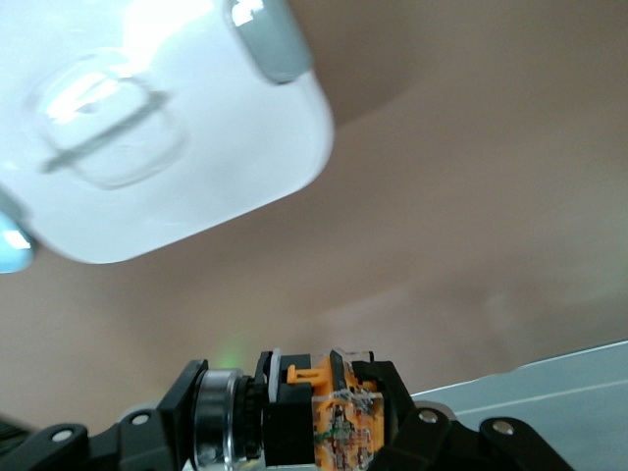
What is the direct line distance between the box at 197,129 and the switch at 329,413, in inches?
9.9 in.
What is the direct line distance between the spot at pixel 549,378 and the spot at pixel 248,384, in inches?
30.2 in.
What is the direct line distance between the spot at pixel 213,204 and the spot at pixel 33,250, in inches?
19.2 in.
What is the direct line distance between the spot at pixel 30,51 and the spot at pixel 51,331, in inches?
28.2 in.
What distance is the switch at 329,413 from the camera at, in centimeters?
12.3 cm.
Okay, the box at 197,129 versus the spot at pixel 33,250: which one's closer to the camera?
The box at 197,129.
